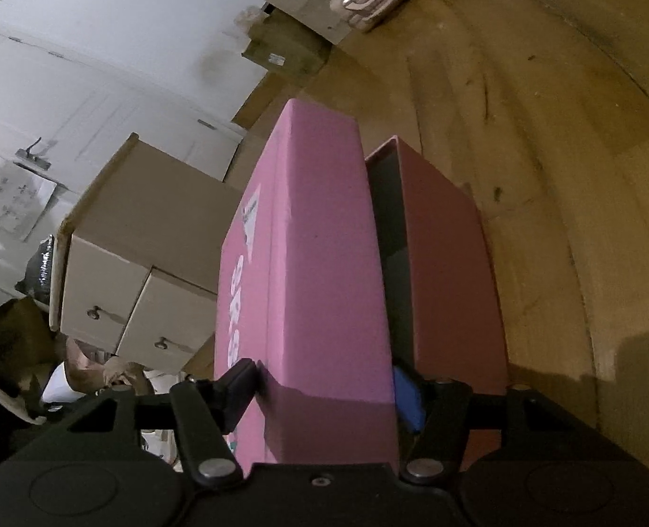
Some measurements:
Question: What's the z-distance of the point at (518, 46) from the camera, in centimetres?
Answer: approximately 34.1 centimetres

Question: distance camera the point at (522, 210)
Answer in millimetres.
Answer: approximately 263 millimetres

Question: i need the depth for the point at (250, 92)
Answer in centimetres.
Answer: approximately 166.5 centimetres

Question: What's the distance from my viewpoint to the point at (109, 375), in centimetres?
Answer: approximately 72.5 centimetres

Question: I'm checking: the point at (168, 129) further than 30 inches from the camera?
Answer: yes

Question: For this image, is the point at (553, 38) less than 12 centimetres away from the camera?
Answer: no

